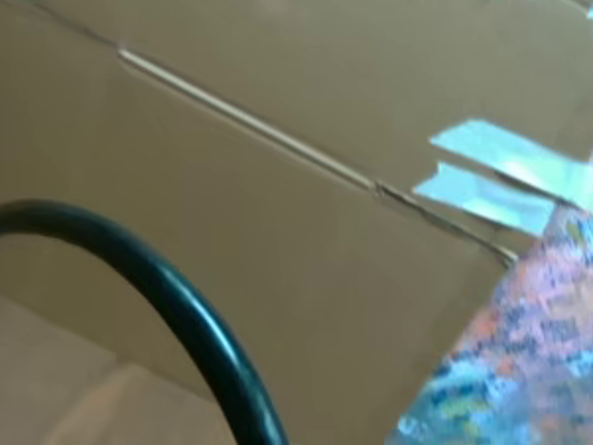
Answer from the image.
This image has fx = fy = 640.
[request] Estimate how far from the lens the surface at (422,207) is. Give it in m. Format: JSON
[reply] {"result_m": 0.86}
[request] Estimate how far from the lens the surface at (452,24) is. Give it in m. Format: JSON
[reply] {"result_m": 0.78}
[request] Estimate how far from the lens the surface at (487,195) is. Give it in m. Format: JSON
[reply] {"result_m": 0.84}
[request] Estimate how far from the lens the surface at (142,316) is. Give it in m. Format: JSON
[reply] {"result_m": 0.99}
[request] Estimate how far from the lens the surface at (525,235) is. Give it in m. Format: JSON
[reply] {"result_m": 0.85}
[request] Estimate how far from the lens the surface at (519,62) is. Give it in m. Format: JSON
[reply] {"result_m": 0.78}
